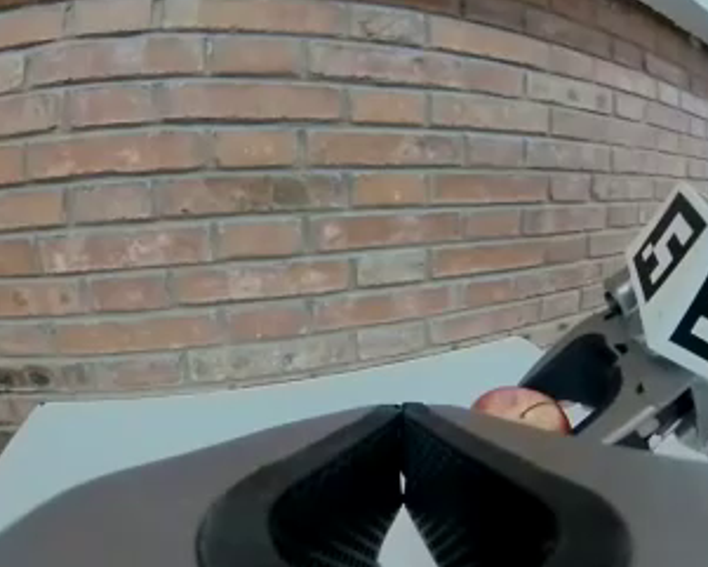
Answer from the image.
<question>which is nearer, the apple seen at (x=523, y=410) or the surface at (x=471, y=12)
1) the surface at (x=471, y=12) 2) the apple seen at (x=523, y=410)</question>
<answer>2) the apple seen at (x=523, y=410)</answer>
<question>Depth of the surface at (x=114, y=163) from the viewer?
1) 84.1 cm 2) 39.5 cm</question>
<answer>2) 39.5 cm</answer>
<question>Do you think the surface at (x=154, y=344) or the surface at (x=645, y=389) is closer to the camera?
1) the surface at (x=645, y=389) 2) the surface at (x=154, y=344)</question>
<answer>1) the surface at (x=645, y=389)</answer>
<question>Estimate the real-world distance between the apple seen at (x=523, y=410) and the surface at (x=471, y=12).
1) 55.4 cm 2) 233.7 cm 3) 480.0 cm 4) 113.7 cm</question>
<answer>1) 55.4 cm</answer>
